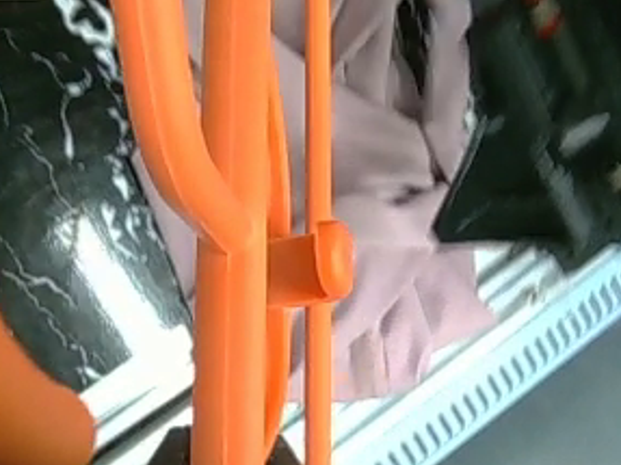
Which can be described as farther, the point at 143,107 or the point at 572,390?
the point at 572,390

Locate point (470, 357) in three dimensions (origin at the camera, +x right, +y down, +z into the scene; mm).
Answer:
(107, 85, 572)

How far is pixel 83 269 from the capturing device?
0.482 metres

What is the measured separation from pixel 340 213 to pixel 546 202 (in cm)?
15.9

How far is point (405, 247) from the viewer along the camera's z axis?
1.662 feet

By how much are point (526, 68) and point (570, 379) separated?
339 millimetres

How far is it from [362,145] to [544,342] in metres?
0.198

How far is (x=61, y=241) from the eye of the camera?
0.479 meters

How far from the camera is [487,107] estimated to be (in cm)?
34.0

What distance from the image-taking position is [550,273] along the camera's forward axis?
60.0 centimetres

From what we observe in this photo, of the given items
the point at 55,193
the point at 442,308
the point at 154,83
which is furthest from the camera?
the point at 442,308

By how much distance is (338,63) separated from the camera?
539mm

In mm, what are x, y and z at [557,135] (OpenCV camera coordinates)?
(93, -36, 334)

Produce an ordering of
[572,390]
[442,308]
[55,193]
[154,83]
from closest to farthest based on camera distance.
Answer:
[154,83]
[55,193]
[442,308]
[572,390]

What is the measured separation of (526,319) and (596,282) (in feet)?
0.208

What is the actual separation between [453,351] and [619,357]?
0.452ft

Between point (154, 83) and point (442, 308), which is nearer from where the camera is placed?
point (154, 83)

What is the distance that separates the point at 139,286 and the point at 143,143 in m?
0.417

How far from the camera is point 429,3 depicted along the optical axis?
581 mm

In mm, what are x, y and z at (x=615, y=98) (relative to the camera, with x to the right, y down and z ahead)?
(114, -49, 335)

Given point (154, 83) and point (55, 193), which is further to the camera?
point (55, 193)

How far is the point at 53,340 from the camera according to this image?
472mm

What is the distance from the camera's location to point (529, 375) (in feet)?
1.930
